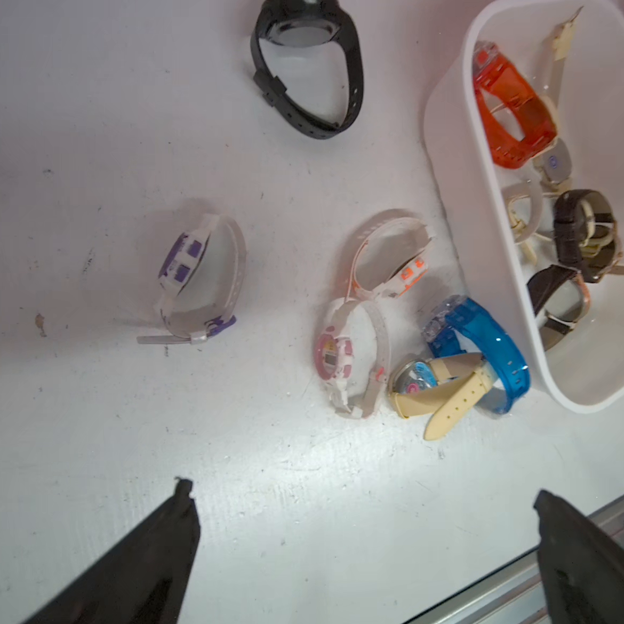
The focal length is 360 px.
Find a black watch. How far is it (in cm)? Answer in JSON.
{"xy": [294, 23], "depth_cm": 19.6}
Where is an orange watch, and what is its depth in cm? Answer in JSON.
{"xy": [500, 81], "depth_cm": 24.5}
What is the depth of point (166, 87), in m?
0.197
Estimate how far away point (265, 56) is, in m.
0.217
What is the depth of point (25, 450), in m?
0.175
